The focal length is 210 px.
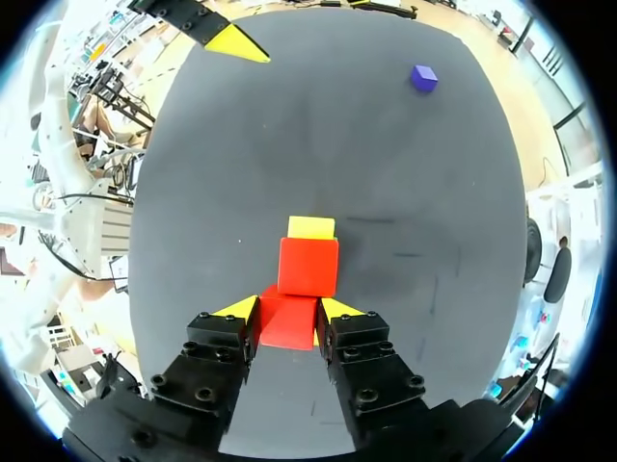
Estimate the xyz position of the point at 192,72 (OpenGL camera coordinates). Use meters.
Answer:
(-0.208, 0.307, -0.286)

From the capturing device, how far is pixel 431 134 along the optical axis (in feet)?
0.681

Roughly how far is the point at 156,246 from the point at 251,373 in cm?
22.7

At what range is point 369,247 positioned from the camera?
21.0 cm

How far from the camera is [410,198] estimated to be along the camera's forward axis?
0.207 metres

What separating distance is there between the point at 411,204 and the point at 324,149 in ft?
0.394

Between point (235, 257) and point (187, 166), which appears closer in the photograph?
point (235, 257)

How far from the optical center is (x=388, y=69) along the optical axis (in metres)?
0.225

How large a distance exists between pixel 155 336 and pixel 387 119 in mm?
479

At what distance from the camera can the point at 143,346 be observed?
24.7 centimetres

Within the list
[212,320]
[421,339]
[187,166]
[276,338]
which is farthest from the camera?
[187,166]

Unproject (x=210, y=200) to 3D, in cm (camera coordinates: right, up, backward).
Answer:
(-10.8, 3.0, -24.4)

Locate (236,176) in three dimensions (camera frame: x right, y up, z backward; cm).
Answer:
(-7.3, 5.9, -24.2)

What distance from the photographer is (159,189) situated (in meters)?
0.262

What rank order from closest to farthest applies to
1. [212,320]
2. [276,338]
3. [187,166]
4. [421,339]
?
[212,320]
[276,338]
[421,339]
[187,166]

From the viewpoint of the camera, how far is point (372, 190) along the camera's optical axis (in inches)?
8.46

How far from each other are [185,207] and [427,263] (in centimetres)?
31.4

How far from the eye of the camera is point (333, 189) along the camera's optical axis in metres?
0.222

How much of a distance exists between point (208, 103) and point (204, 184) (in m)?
0.144

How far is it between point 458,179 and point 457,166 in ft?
0.059

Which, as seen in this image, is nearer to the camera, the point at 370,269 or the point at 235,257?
the point at 370,269

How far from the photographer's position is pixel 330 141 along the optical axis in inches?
8.97

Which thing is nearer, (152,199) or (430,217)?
(430,217)
